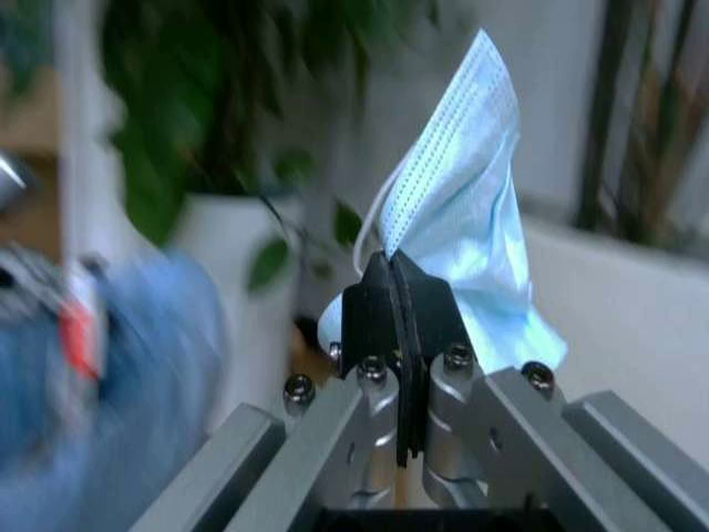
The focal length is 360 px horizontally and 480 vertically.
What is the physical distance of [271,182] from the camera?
0.67 meters

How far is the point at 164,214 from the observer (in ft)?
1.94

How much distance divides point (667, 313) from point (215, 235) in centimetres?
61.1

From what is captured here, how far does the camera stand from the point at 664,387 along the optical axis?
241mm

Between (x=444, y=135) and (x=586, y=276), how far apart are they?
0.19 m

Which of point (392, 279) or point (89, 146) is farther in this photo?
point (89, 146)

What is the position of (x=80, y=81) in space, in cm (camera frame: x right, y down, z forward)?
(-65.6, -34.1, 85.2)

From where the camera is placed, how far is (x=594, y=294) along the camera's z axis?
26.1 cm

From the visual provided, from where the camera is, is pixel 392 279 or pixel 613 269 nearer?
pixel 392 279

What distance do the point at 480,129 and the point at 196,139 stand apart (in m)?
0.51

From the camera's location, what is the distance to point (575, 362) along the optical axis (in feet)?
0.89

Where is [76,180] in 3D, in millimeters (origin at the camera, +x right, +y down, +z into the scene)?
(-690, -169, 886)

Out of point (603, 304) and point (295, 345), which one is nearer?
point (603, 304)

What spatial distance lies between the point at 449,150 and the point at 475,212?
0.98 inches

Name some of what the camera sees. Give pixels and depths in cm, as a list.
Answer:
- mask [465,212]: 15.0 cm

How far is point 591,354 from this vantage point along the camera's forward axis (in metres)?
0.26

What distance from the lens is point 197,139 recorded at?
1.800 ft

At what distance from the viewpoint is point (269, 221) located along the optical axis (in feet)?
2.24
